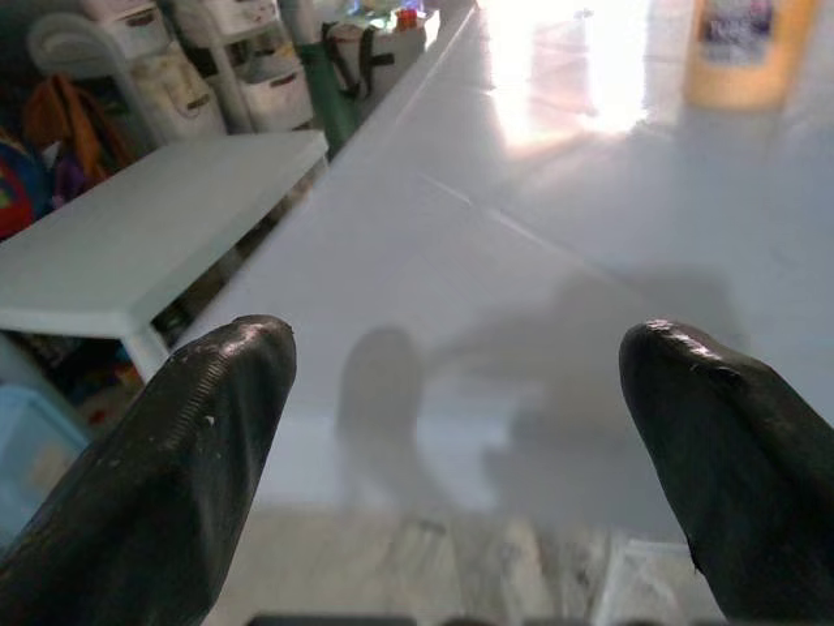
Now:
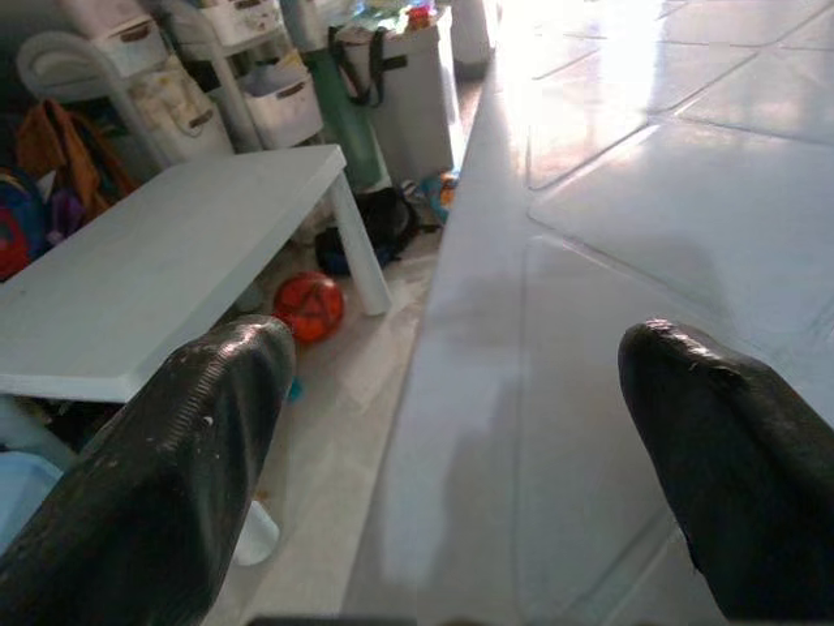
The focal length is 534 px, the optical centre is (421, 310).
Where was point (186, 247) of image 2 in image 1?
[177, 213]
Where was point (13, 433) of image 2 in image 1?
[11, 368]
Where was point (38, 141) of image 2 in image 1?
[45, 113]
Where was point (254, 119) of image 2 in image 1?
[248, 104]
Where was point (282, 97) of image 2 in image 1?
[275, 85]
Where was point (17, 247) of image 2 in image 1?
[21, 207]
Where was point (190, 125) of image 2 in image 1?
[188, 107]
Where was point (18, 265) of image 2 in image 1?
[22, 224]
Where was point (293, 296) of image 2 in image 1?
hidden
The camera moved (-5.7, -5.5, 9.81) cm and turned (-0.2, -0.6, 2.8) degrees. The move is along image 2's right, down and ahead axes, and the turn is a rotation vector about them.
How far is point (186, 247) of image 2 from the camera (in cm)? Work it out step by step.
Match in image 1: (177, 213)
Lens distortion: small
Without the rotation = (177, 213) rotated by (0.2, 0.6, -2.8) degrees = (179, 223)
Shift in y = 223 - 247 = -24 px
Pixels from centre = 223 - 310 = -87 px
Depth = (focal length · move down - pixels from centre · move ahead) / shift = (534 · (-5.5) - (-87) · 9.81) / (-24) = (-2937 - (-853.47)) / (-24) = -2083.53 / (-24) = 86.8 cm
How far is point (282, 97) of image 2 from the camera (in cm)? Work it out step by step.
Match in image 1: (275, 85)
Lens distortion: small
Without the rotation = (275, 85) rotated by (0.2, 0.6, -2.8) degrees = (270, 91)
Shift in x = 270 - 282 = -12 px
Pixels from centre = 270 - 421 = -151 px
Depth = (focal length · move right - pixels from centre · move ahead) / shift = (534 · (-5.7) - (-151) · 9.81) / (-12) = (-3043.8 - (-1481.31)) / (-12) = -1562.49 / (-12) = 130.2 cm
